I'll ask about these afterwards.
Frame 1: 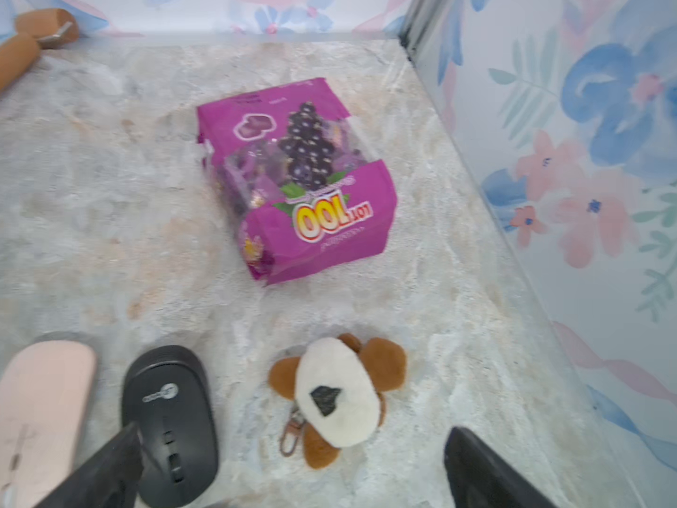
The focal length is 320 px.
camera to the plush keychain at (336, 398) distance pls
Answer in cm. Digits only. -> 23.3
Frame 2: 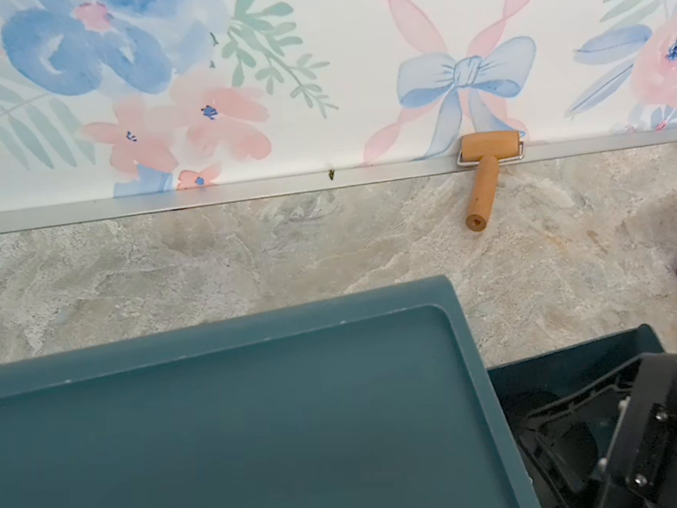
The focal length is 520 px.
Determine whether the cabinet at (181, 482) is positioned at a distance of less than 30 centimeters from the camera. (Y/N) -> Y.
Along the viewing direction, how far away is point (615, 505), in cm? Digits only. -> 15.0
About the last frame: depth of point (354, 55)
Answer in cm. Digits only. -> 47.8
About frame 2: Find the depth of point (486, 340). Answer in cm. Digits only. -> 41.8
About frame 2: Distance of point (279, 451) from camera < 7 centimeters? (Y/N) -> N.
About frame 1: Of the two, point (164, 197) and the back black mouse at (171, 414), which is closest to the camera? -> back black mouse at (171, 414)
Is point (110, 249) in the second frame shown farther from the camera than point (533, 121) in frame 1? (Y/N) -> Y.
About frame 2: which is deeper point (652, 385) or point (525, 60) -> point (525, 60)
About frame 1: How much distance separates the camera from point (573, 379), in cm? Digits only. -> 35.5
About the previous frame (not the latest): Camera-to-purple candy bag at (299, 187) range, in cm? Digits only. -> 26.2
